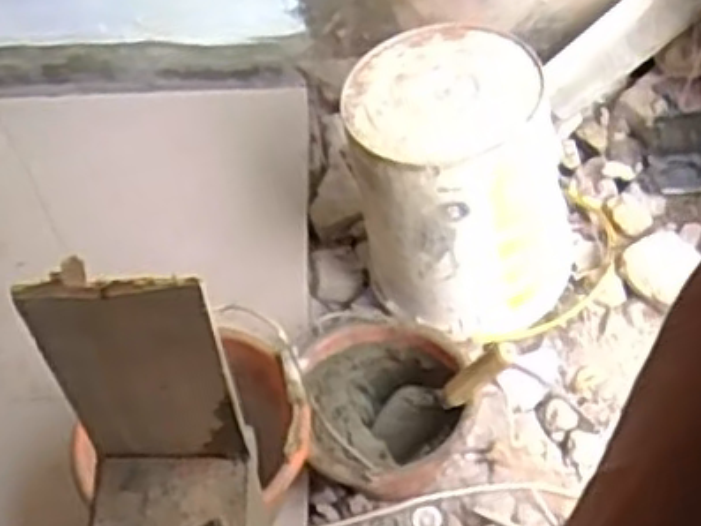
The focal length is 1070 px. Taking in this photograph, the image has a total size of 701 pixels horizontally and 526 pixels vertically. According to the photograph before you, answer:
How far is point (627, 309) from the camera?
5.212 feet

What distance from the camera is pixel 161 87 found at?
1.940 meters

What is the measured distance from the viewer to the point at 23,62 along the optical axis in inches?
74.81

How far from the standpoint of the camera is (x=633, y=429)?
1.273 feet

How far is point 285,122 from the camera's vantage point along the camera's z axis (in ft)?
6.389

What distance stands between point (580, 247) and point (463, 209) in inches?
14.36

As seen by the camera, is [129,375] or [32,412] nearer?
[129,375]

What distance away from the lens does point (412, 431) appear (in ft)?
4.774

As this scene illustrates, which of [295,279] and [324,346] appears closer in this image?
[324,346]

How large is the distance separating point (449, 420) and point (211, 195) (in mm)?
658

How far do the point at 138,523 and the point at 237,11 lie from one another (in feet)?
3.802

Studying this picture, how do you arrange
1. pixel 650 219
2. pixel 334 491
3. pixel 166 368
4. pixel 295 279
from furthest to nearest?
pixel 295 279 > pixel 650 219 > pixel 334 491 > pixel 166 368

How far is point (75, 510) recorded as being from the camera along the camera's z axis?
1378 millimetres

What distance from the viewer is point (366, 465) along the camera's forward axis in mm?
1371

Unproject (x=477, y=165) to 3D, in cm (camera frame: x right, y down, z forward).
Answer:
(15.9, -12.3, 133.1)

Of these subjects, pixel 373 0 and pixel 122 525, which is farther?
pixel 373 0

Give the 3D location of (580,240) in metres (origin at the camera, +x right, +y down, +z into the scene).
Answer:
(0.365, -0.035, 1.676)

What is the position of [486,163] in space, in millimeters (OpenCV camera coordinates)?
(171, -126, 1336)

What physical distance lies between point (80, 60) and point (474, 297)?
33.35 inches

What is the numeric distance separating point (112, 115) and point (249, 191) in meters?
0.273

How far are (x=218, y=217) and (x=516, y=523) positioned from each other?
75.5 cm

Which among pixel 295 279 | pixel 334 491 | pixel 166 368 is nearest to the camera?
pixel 166 368

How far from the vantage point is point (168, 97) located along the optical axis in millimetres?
1939
